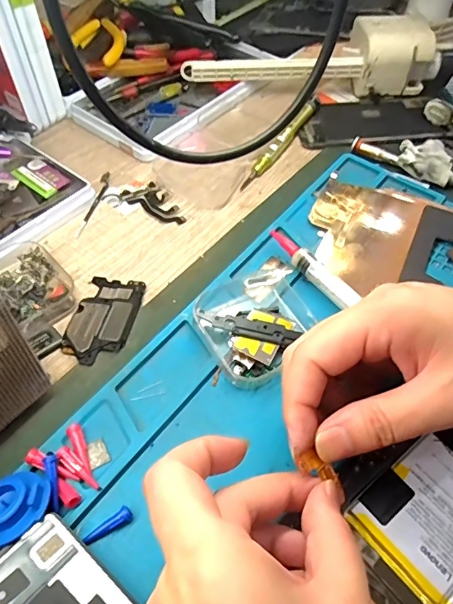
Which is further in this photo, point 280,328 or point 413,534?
point 280,328

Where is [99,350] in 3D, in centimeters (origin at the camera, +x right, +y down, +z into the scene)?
(-7.5, 2.9, 27.4)

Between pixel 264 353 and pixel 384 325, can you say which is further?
pixel 264 353

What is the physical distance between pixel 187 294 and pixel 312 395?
0.424 feet

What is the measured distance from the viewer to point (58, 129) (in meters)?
0.42

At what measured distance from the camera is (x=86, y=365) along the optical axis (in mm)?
270

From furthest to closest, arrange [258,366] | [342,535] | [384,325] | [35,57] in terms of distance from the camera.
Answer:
1. [35,57]
2. [258,366]
3. [384,325]
4. [342,535]

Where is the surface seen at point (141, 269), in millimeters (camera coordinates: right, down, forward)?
(-58, -22, 319)

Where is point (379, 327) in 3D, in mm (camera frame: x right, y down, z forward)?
(64, 11, 191)

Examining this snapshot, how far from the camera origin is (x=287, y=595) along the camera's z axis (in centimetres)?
13.3

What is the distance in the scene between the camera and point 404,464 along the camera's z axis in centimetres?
22.5

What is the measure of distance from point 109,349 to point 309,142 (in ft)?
0.83

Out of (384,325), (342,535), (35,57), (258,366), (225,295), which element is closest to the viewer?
(342,535)

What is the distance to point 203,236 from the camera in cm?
34.0

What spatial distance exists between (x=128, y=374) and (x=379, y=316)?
14.3 centimetres

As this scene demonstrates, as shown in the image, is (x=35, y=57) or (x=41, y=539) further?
(x=35, y=57)

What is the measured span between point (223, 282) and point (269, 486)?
0.468 feet

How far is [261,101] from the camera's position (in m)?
0.44

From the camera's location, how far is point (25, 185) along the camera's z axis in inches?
14.21

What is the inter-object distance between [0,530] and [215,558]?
0.12 meters

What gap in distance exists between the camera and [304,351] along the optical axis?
8.03 inches

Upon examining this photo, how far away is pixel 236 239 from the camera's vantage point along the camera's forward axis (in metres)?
0.34

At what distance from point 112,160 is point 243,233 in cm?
13.6
